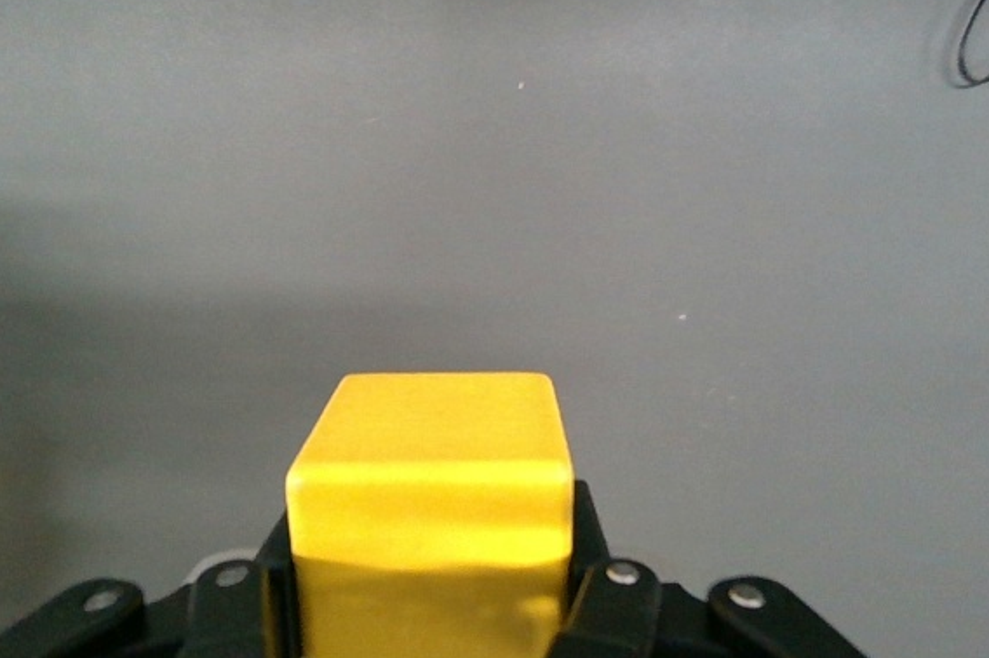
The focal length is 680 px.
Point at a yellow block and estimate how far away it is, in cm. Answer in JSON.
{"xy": [429, 488], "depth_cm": 11.4}
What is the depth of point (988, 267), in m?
0.539
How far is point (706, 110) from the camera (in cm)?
53.3
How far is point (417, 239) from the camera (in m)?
0.583
